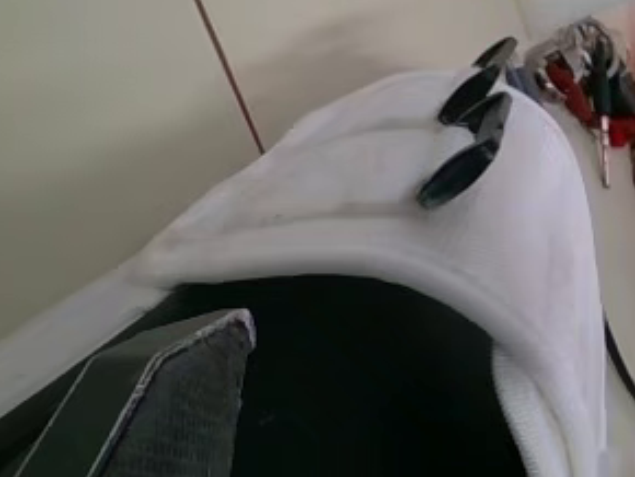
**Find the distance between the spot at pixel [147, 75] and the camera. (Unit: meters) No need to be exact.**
0.19 meters.

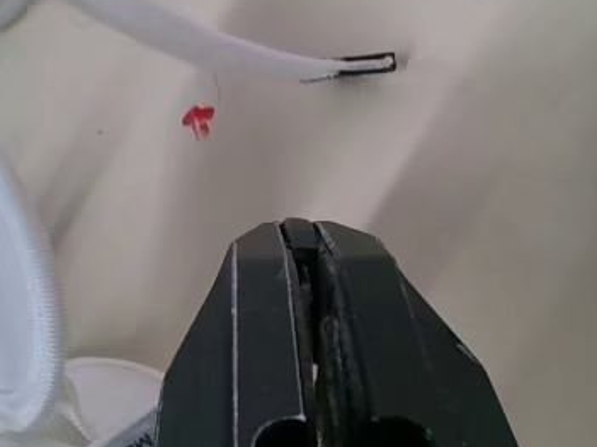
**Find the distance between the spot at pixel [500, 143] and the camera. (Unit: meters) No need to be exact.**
0.14 meters.

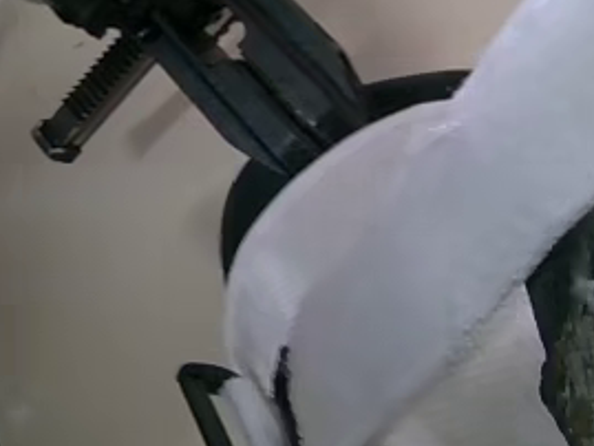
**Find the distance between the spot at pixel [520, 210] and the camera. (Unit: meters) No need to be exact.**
0.09 meters.

